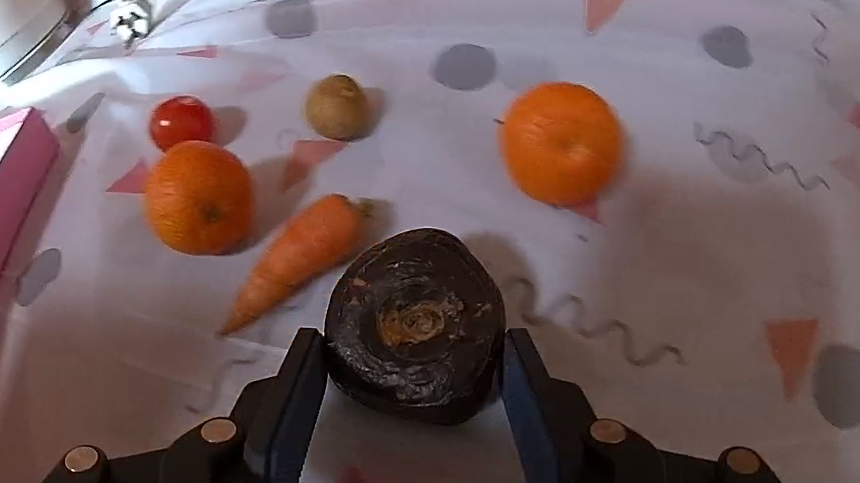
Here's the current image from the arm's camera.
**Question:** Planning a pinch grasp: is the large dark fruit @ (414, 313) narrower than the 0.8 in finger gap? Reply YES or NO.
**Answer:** NO

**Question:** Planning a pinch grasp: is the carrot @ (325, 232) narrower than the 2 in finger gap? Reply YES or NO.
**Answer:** YES

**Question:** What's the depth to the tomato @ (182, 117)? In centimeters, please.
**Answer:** about 18.4 cm

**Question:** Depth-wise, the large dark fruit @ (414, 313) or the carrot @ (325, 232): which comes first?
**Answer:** the large dark fruit

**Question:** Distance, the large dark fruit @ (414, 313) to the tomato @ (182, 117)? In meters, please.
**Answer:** about 0.138 m

